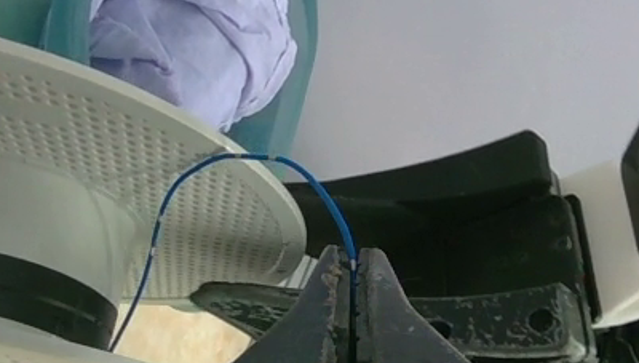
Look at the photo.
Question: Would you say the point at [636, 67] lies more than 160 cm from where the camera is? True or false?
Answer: False.

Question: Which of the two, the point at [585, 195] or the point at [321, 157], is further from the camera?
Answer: The point at [321, 157].

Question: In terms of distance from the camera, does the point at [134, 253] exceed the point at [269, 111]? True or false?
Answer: False.

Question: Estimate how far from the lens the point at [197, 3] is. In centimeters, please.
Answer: Approximately 43.8 cm.

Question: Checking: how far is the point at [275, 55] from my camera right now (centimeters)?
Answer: Approximately 49.9 cm.

